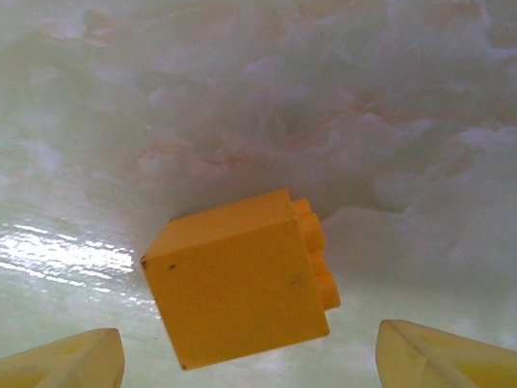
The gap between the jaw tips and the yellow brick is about 1.6 centimeters.
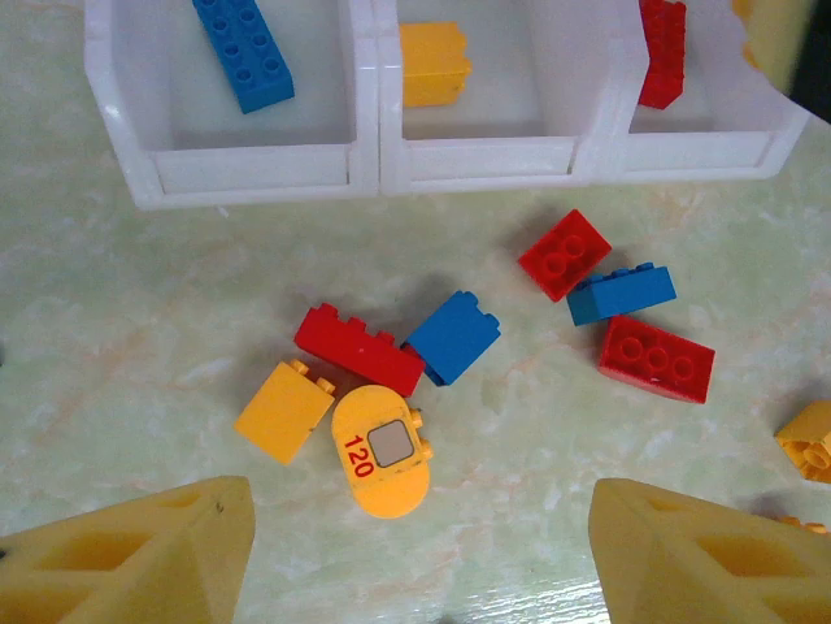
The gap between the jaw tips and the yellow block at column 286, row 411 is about 15.9 centimeters.
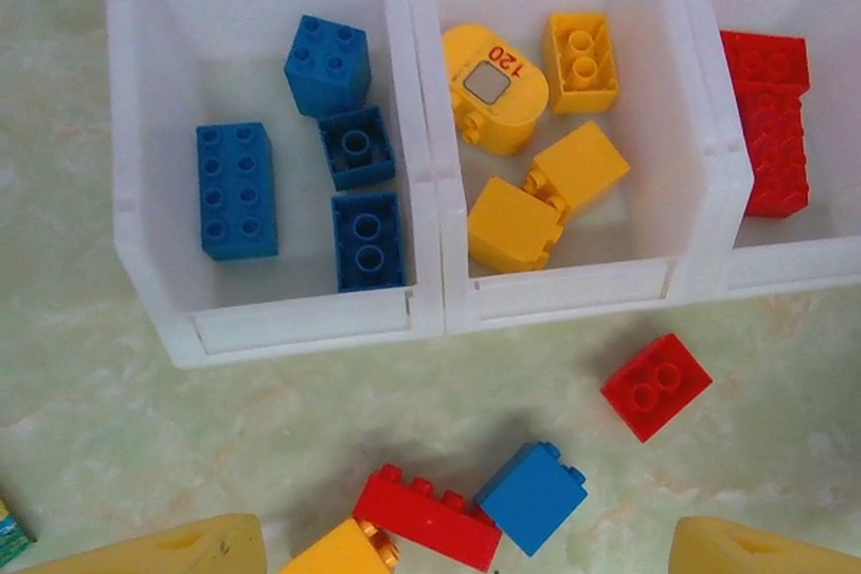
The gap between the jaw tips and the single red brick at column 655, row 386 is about 20.3 centimeters.
